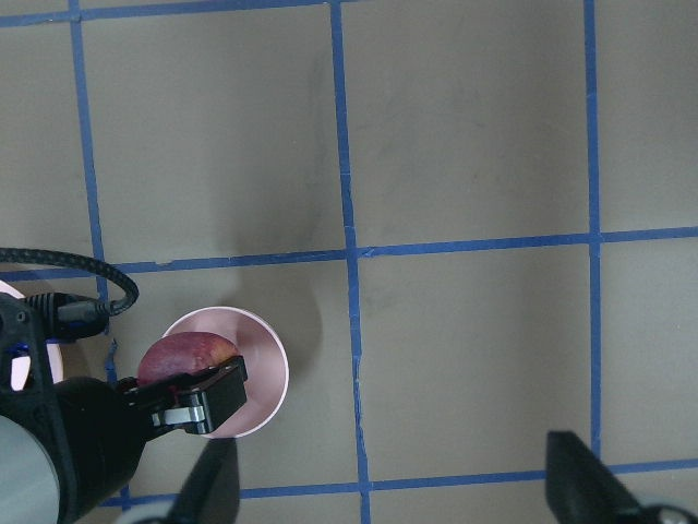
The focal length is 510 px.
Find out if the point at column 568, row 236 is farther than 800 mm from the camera no
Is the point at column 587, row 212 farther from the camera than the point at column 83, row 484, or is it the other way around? the point at column 587, row 212
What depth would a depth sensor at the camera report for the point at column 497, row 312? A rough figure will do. 498 mm
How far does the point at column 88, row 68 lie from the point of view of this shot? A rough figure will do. 469 mm
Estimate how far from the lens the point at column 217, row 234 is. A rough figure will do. 488 mm
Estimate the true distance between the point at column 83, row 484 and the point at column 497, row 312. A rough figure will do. 379 mm
